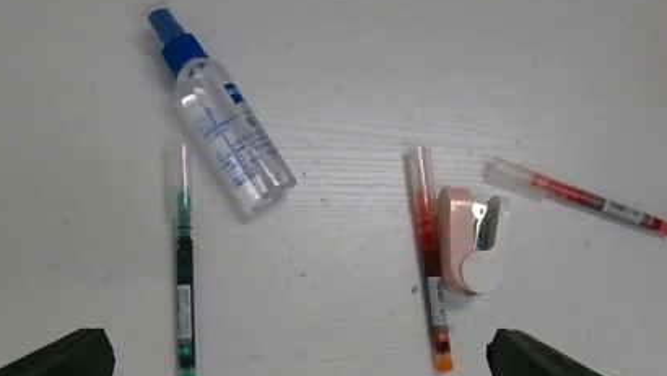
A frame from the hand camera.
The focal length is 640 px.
Is the green pen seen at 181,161 on the gripper's right or left side? Tell me briefly.
=> Left, I think.
How far does the arm still need to advance before the fingertips are even with the green pen? Tell me briefly.
=> About 0.202 meters.
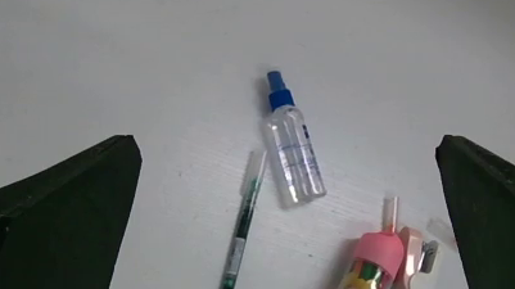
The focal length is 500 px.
Is the green pen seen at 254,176 on the gripper's right or left side? Tell me briefly.
=> Left, I think.
How far does the arm still need to advance before the fingertips are even with the bottle seen at 294,163? Tell me briefly.
=> About 0.153 meters.
